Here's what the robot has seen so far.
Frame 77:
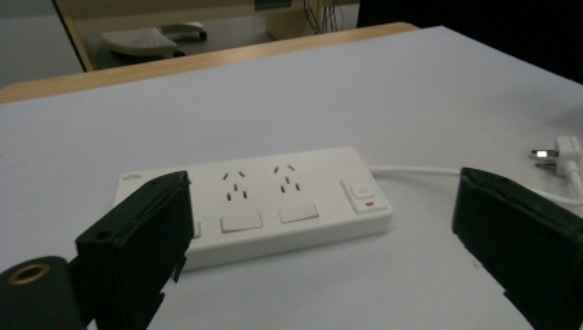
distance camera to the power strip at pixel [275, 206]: 23.2 centimetres
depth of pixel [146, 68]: 46.7 centimetres
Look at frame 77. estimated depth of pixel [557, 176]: 31.7 centimetres
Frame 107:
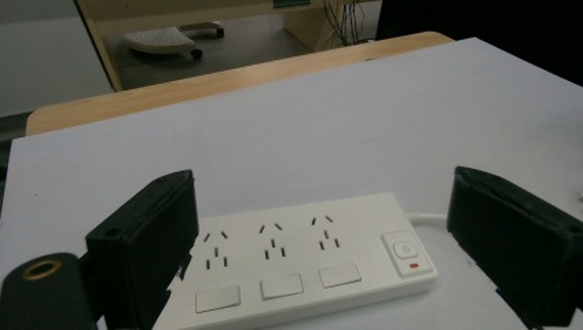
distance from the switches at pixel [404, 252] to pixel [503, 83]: 43.2 centimetres
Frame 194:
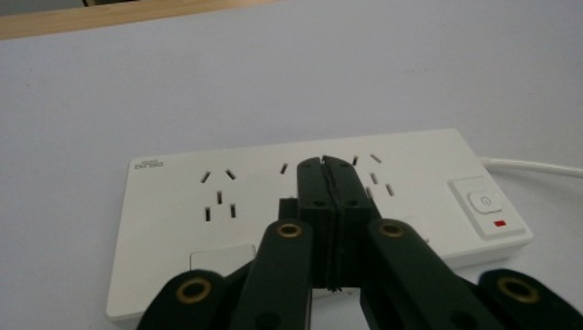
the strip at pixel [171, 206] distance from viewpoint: 15.1 centimetres
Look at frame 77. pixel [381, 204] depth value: 23.9 centimetres
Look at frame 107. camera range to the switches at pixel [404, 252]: 23.2 centimetres
